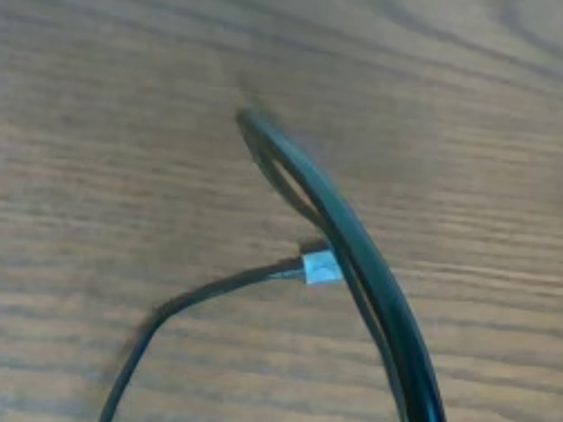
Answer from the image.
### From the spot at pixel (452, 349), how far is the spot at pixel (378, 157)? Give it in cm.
~10.3 cm

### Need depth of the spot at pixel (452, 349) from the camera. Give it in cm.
Looks like 34.7 cm.

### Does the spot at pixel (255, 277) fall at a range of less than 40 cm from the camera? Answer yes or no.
yes

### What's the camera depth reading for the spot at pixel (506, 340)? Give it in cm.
It's roughly 35.3 cm from the lens.

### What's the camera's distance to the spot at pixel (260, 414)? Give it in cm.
Maybe 32.4 cm.

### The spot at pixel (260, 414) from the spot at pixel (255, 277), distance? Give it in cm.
Somewhere around 6.1 cm.

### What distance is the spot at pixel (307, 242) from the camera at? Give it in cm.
Roughly 35.0 cm.

